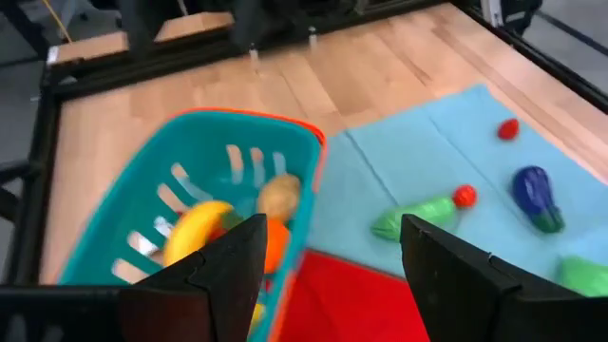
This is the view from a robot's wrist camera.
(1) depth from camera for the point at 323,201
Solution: about 34.5 centimeters
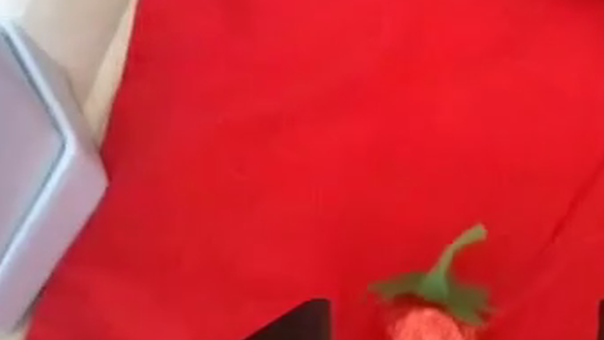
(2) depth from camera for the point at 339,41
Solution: about 22.0 centimeters
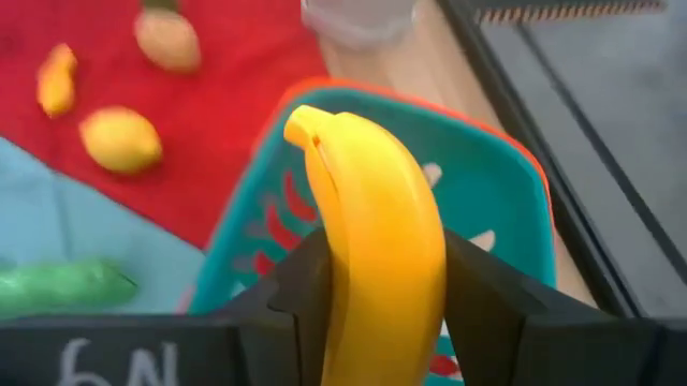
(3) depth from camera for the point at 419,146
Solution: about 25.1 centimeters
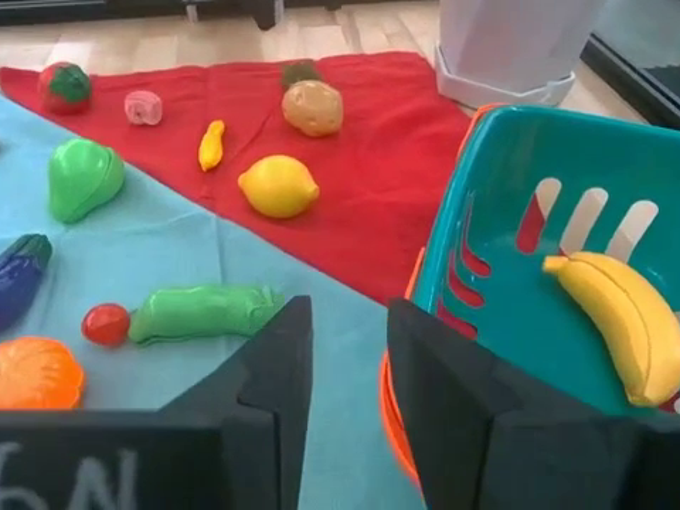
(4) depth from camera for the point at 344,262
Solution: about 30.5 centimeters
